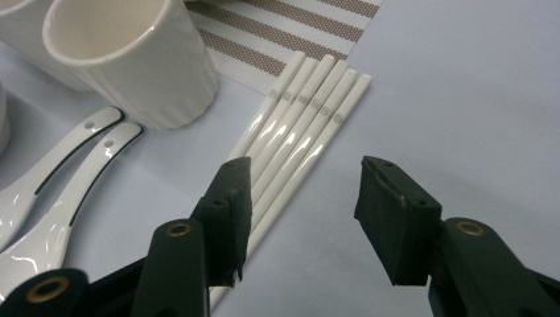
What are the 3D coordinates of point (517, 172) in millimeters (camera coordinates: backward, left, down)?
(-146, -122, 7)

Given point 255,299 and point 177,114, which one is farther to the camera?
point 177,114

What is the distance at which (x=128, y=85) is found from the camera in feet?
0.43

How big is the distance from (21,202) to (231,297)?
0.14m

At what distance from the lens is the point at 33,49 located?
6.19 inches

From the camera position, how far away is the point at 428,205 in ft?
0.23

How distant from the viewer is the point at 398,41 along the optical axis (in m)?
0.18

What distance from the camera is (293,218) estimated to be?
0.502 feet

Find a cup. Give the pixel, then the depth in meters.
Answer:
(124, 53), 0.117 meters

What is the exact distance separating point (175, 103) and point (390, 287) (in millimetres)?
144

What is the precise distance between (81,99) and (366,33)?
0.20 metres

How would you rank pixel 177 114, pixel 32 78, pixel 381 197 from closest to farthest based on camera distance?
pixel 381 197 < pixel 177 114 < pixel 32 78

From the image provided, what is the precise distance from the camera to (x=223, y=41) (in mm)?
200

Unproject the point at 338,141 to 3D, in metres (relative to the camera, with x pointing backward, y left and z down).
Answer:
(-0.164, -0.034, -0.009)

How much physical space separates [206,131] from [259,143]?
3.6cm

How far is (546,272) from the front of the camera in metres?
0.13

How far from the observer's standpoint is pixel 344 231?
147mm

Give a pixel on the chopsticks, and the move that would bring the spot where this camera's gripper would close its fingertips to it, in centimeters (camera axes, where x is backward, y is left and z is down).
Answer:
[300, 124], offset (-5.5, -0.3, -2.6)
